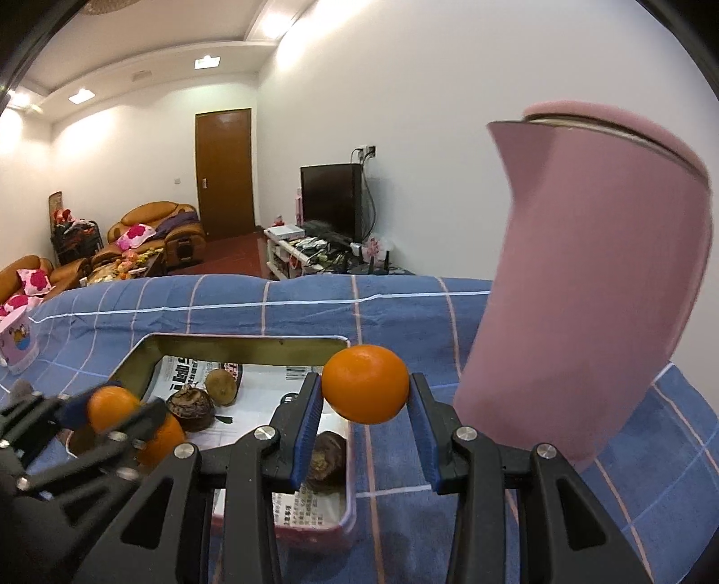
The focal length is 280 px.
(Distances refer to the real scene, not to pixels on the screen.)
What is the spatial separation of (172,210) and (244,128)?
5.472 feet

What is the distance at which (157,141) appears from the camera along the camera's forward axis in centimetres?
258.7

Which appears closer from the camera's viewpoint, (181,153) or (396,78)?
(396,78)

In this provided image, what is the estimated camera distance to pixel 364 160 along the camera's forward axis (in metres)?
1.441

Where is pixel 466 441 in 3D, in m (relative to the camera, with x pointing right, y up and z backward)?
(0.031, -0.039, -0.071)

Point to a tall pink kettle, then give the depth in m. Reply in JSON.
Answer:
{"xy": [597, 279], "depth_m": 0.077}

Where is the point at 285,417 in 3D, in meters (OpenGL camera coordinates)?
(-0.026, -0.037, -0.087)

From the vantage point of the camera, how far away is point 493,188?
87.0 centimetres

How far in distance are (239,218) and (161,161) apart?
162.2 centimetres

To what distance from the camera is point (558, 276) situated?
9.5 cm

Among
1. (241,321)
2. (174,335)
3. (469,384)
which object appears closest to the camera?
(469,384)

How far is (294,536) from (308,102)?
2626 millimetres

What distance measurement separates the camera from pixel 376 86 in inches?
46.52

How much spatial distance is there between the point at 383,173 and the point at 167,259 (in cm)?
261.8

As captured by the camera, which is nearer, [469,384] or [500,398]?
[500,398]

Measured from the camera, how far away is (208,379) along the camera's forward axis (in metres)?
0.193

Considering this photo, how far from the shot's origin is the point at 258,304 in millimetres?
255

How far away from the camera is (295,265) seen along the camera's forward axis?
180.2 cm

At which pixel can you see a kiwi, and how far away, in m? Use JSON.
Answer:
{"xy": [220, 385], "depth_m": 0.193}
